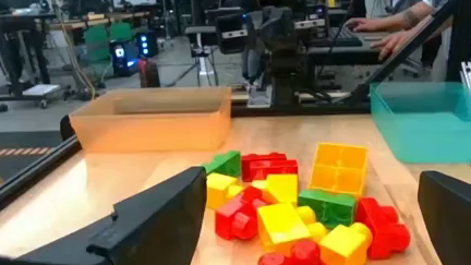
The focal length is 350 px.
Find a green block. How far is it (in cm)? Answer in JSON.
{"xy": [333, 207], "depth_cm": 38.4}
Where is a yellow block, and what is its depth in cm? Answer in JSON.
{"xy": [347, 242], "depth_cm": 32.2}
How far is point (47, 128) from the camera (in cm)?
324.9
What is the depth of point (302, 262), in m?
0.299
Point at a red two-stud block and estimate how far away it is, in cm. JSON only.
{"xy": [236, 215], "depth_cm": 37.3}
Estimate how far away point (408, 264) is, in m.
0.338
